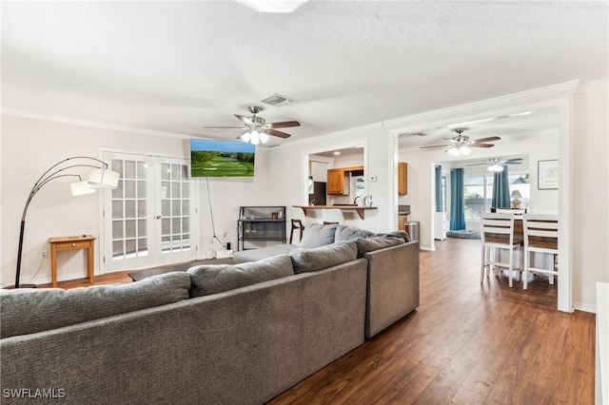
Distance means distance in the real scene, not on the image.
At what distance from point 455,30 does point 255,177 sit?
5199 millimetres

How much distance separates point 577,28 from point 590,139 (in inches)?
65.2

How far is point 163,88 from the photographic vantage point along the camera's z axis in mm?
3242

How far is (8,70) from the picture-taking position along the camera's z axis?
109 inches

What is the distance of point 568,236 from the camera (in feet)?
10.3

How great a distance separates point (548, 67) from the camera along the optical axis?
276cm

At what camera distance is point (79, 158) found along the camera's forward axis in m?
4.54

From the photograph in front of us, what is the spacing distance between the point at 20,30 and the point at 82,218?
127 inches

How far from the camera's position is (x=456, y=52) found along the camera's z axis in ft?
8.09

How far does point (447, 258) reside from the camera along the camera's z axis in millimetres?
5996

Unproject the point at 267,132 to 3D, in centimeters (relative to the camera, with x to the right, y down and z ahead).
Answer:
(-56, -108, 440)

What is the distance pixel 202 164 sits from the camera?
219 inches

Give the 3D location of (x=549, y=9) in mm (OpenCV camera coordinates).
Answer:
(1632, -1283, 1901)

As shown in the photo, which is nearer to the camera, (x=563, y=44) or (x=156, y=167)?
(x=563, y=44)

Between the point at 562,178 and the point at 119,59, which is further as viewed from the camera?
the point at 562,178

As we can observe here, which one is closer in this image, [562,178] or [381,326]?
[381,326]

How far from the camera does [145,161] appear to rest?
5.22 meters

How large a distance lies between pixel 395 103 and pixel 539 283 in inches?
134

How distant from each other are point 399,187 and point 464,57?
4.94 m

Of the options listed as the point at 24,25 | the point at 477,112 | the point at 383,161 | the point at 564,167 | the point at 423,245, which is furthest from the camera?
the point at 423,245

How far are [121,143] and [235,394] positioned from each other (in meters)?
4.81

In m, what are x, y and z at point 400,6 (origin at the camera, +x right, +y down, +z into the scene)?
(0.62, -1.27, 1.85)

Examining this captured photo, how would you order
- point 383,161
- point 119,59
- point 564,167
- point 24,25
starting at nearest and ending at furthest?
point 24,25, point 119,59, point 564,167, point 383,161
